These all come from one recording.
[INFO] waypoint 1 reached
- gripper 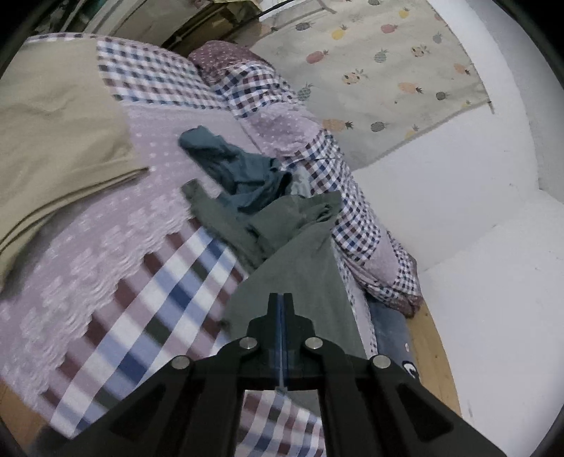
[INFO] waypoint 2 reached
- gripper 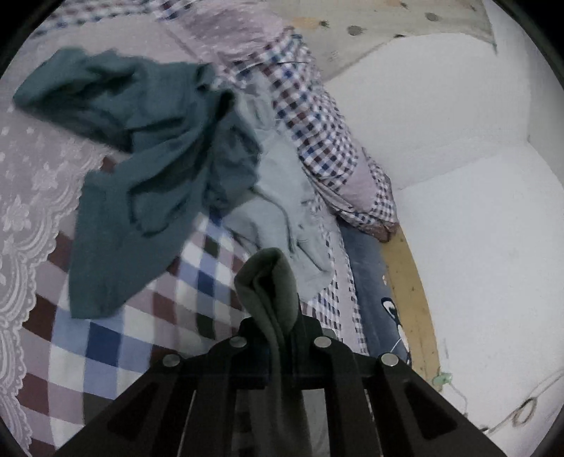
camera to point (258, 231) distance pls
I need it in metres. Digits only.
0.283
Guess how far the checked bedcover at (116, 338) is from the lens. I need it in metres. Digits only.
0.105
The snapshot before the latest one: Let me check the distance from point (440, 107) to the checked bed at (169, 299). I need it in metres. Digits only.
1.718
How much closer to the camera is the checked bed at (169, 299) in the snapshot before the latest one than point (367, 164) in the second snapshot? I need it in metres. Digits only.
0.807
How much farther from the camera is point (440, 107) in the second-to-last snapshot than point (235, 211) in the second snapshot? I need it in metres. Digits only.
0.659
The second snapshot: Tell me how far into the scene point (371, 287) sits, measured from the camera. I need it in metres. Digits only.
1.009
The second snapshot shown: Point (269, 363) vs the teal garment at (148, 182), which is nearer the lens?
point (269, 363)
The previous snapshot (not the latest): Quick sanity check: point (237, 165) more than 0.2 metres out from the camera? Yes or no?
yes
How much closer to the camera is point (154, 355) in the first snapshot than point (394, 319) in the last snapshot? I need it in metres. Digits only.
0.751
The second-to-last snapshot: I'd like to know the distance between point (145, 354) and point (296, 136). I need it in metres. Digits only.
0.827
